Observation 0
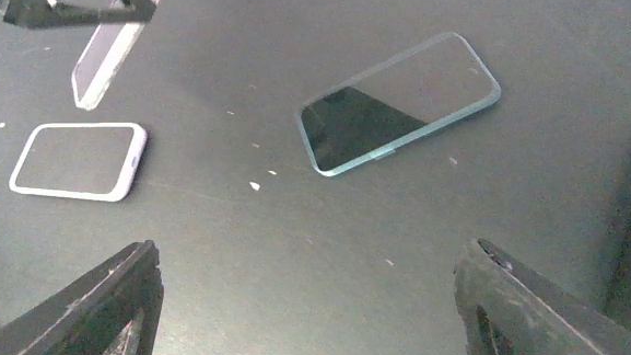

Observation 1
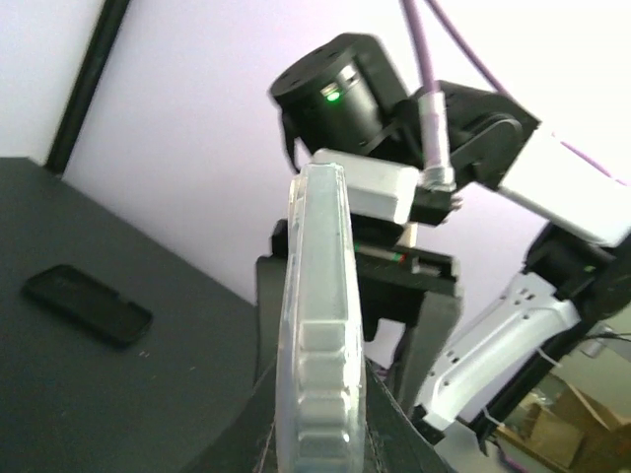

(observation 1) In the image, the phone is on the left.
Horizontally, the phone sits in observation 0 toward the right.
